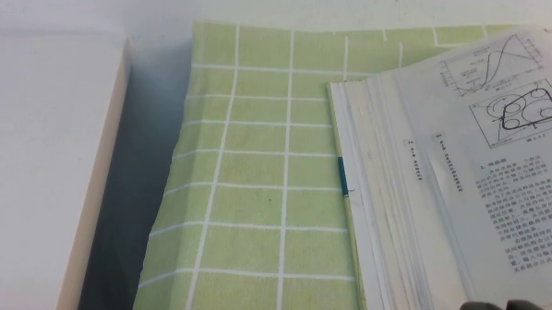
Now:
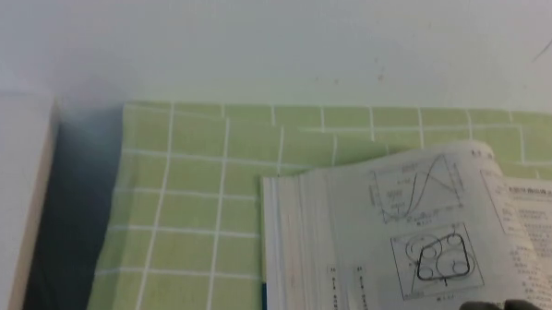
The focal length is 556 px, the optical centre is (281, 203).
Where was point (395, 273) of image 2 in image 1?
[478, 131]
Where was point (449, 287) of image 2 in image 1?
[538, 129]
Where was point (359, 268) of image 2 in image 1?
[438, 135]
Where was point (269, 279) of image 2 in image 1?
[344, 154]
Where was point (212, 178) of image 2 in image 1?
[280, 85]
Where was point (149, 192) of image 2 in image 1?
[219, 97]
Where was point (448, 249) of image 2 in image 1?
[532, 101]
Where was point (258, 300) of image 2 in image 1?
[334, 170]
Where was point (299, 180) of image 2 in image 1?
[367, 81]
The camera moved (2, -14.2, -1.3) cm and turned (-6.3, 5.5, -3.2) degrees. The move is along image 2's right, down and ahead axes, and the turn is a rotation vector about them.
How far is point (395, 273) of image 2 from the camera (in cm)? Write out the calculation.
Same point in image 1: (478, 131)
Lens distortion: small
Without the rotation = (478, 131) rotated by (6.3, -5.5, 3.2) degrees = (428, 80)
Shift in y = 80 - 273 = -193 px
Pixels from centre = 80 - 203 = -123 px
Depth = (focal length · move down - pixels from centre · move ahead) / shift = (556 · (-14.2) - (-123) · (-1.3)) / (-193) = (-7895.2 - 159.9) / (-193) = -8055.1 / (-193) = 41.7 cm
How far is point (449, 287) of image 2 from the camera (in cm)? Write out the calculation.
Same point in image 1: (538, 129)
Lens distortion: small
Without the rotation = (538, 129) rotated by (6.3, -5.5, 3.2) degrees = (485, 83)
Shift in y = 83 - 287 = -204 px
Pixels from centre = 83 - 203 = -120 px
Depth = (focal length · move down - pixels from centre · move ahead) / shift = (556 · (-14.2) - (-120) · (-1.3)) / (-204) = (-7895.2 - 156) / (-204) = -8051.2 / (-204) = 39.5 cm
